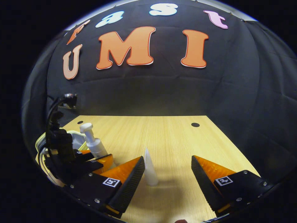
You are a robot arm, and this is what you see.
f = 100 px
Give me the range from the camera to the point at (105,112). 0.710 meters
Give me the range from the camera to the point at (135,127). 0.576 meters
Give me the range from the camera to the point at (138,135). 0.499 meters
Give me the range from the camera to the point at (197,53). 0.440 meters
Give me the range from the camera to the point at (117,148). 0.412 meters
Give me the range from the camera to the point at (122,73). 0.554 meters
